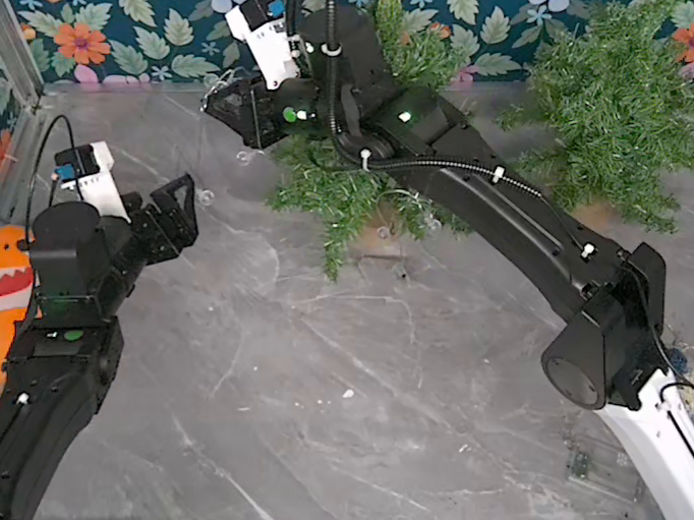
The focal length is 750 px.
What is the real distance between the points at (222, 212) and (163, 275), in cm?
12.3
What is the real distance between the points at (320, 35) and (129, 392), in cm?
53.2
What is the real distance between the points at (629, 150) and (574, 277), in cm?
36.3
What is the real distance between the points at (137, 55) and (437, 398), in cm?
71.3
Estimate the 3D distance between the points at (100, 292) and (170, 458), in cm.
31.1
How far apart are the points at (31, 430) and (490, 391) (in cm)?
55.9
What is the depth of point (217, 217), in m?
1.073
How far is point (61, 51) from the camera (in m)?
1.217
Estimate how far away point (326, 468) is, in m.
0.854
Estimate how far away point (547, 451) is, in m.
0.864
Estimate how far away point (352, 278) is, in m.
1.008
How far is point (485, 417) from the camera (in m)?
0.888
